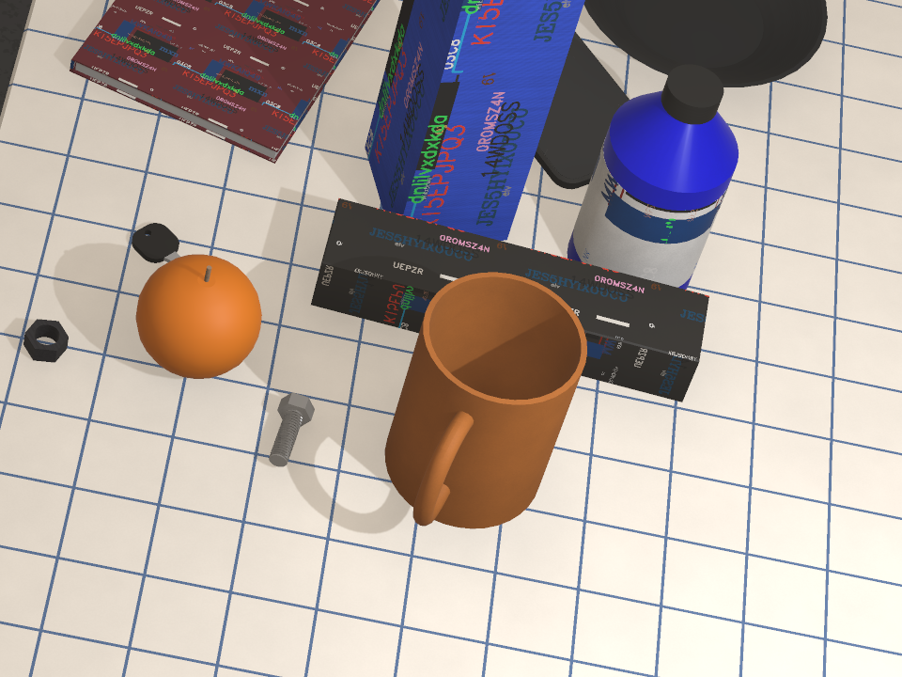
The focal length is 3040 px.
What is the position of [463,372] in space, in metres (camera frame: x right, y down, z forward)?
(0.007, 0.018, 1.559)

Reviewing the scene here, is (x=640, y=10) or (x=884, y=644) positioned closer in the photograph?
(x=884, y=644)

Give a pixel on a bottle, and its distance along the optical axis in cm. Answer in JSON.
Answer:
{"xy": [659, 181], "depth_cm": 156.5}

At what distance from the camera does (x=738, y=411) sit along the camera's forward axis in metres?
1.61

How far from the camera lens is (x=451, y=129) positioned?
1568mm

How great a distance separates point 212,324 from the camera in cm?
151.5

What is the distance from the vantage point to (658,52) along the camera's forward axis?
69.46 inches

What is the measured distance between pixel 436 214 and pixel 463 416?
0.19 metres

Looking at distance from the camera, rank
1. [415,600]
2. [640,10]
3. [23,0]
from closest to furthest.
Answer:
[415,600] → [640,10] → [23,0]

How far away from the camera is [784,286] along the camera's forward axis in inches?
65.97

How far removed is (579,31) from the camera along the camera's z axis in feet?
5.80

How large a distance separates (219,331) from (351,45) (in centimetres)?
27.1

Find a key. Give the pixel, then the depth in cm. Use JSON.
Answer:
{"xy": [156, 244], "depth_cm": 160.2}

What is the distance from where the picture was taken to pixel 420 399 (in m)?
1.48

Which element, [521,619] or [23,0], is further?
[23,0]

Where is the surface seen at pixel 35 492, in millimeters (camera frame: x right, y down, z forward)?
(-205, 76, 1494)

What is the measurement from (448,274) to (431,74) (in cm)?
10.7

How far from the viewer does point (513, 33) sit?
1519 mm

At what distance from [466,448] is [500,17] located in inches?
8.48
